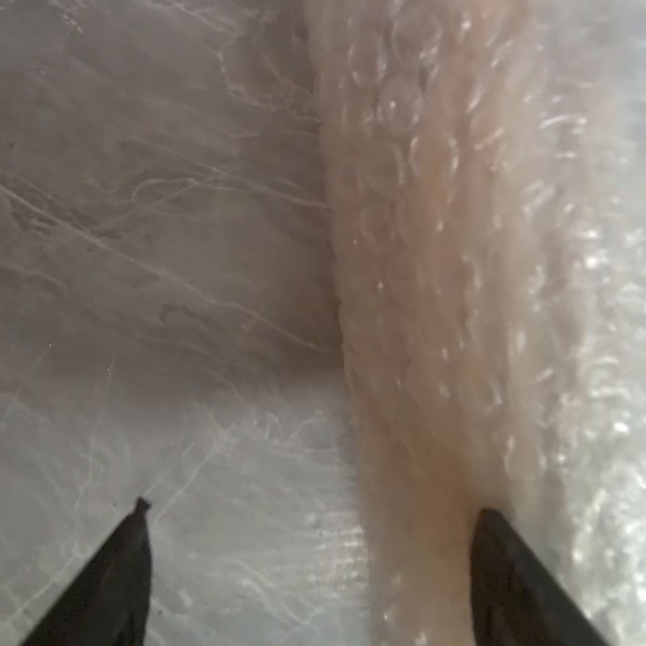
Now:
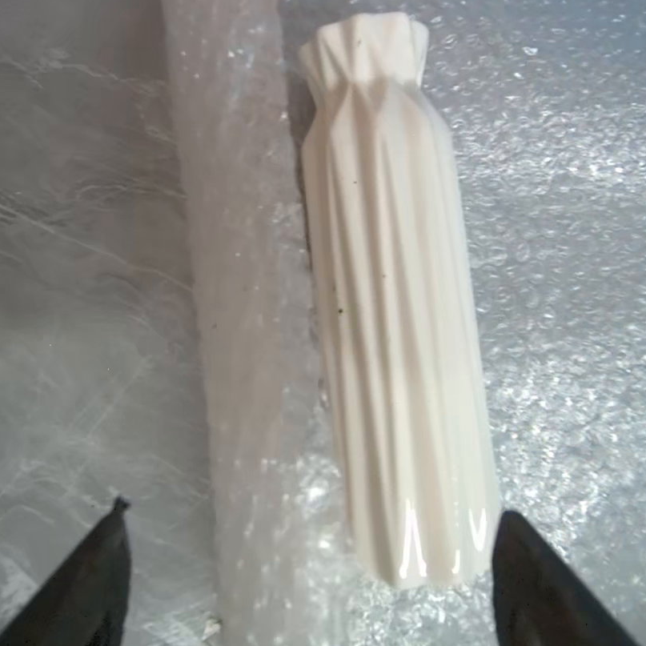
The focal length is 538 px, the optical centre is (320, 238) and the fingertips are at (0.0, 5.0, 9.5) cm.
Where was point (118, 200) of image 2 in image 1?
[189, 200]
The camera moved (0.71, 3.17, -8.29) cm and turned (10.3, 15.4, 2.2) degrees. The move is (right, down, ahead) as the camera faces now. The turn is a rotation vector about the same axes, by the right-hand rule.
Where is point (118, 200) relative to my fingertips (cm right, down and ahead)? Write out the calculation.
In image 1: (189, 200)
Lens distortion: small
With the camera's turn undone = (189, 200) rotated by (-10.3, -15.4, -2.2) degrees = (20, 307)
Disparity in y = 307 − 200 = 107 px
Pixels from centre = 307 − 238 = 69 px
Depth = (focal length × move down − pixels from centre × move ahead) ÷ disparity = (538 × 3.17 − 69 × (-8.29)) ÷ 107 = (1705.46 − (-572.01)) ÷ 107 = 2277.47 ÷ 107 = 21.3 cm
Right of the camera = (x − centre x) × depth ÷ focal length = (118 − 320) × 21.3 ÷ 538 = -8.0 cm
Down from the camera = (y − centre y) × depth ÷ focal length = (200 − 238) × 21.3 ÷ 538 = -1.5 cm
From the fingertips = (right, down, depth) − fingertips = (-8.0, -1.5, 21.3) − (0.0, 5.0, 9.5) = (-8.0, -6.5, 11.8) cm
If I closed now, would that point be between the fingertips? no
